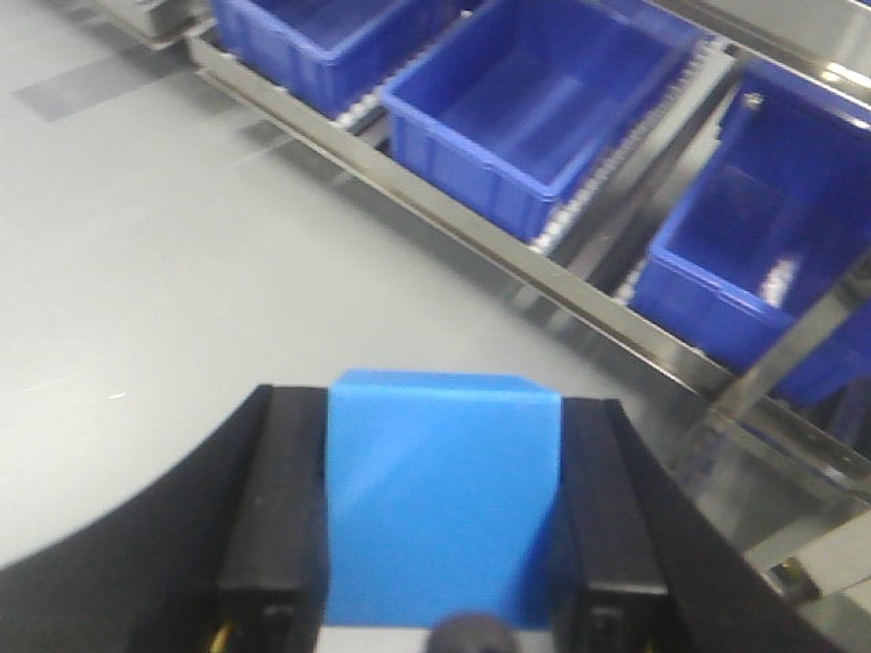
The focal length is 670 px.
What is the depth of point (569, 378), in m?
1.314
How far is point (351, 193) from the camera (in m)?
1.459
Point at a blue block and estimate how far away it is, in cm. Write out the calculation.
Location: (442, 461)
Endpoints: (439, 619), (445, 374)
Size in the image = √((445 − 439)² + (619 − 374)²) = 245 px
Physical size ≈ 4.2 cm
Distance from the camera = focal length × physical size / size in the image = 670 × 4.2 / 245 = 11.5 cm
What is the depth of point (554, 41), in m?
1.420
